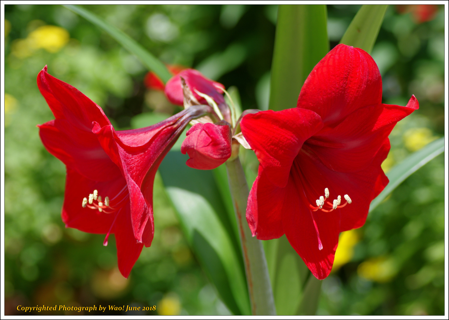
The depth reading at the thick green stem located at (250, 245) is 38.6 cm.
